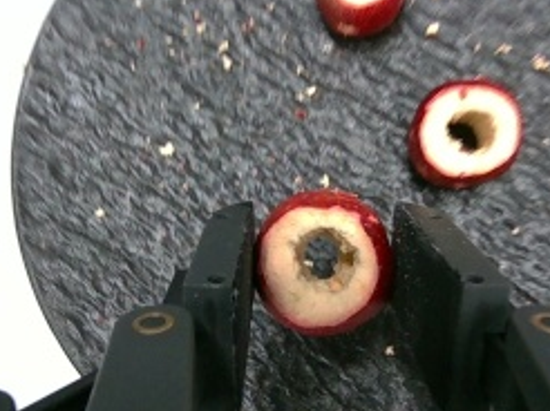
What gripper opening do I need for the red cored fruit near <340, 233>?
~0.023 meters
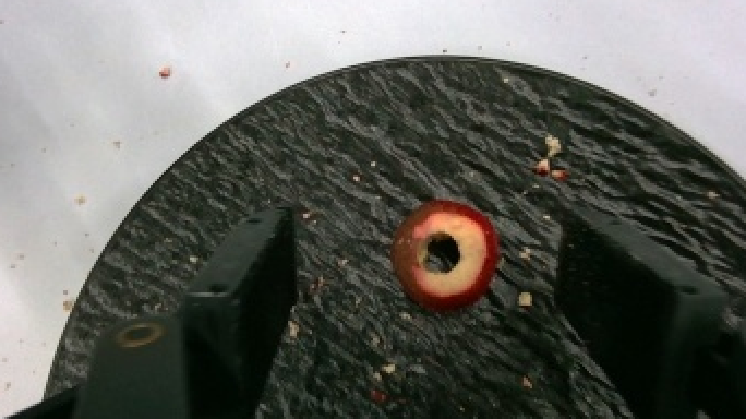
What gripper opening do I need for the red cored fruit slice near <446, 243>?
~0.027 meters
